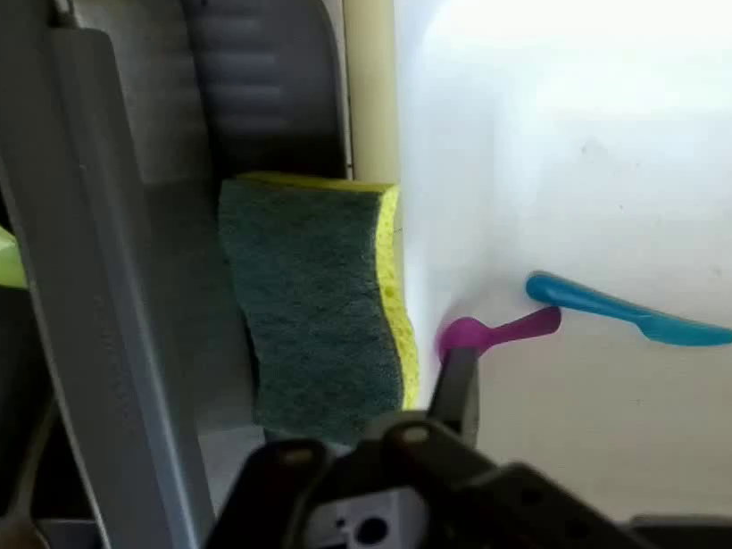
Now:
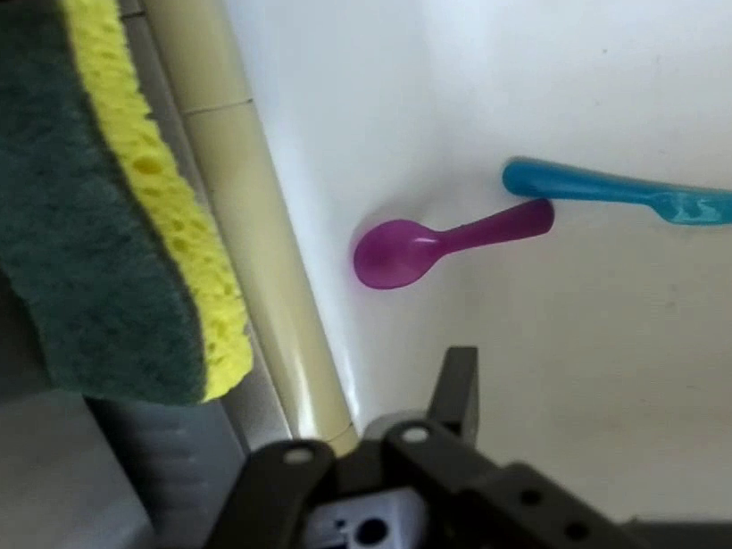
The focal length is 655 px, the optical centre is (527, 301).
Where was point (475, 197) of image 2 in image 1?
[505, 299]
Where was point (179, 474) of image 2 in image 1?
hidden
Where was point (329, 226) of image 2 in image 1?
[428, 320]
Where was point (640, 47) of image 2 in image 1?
[647, 210]
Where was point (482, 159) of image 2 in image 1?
[512, 269]
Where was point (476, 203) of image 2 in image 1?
[505, 304]
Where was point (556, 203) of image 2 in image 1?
[564, 310]
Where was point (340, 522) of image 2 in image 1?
on the gripper
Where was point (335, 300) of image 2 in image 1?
[421, 375]
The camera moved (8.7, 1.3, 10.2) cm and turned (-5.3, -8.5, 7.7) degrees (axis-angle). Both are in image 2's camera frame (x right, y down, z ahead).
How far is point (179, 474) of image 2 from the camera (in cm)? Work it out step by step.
Same point in image 1: hidden, so can't triangulate
Estimated depth ≈ 25.4 cm
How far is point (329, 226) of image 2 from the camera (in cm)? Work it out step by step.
Same point in image 1: (428, 320)
Lens distortion: small
With the camera's turn undone = (428, 320) rotated by (5.3, 8.5, -7.7) degrees = (525, 266)
Shift in x = 525 − 329 = 196 px
Pixels from centre = 525 − 527 = -2 px
Depth = (focal length × move right − pixels from centre × move ahead) ÷ shift = (655 × 8.7 − (-2) × 10.2) ÷ 196 = (5698.5 − (-20.4)) ÷ 196 = 5718.9 ÷ 196 = 29.2 cm
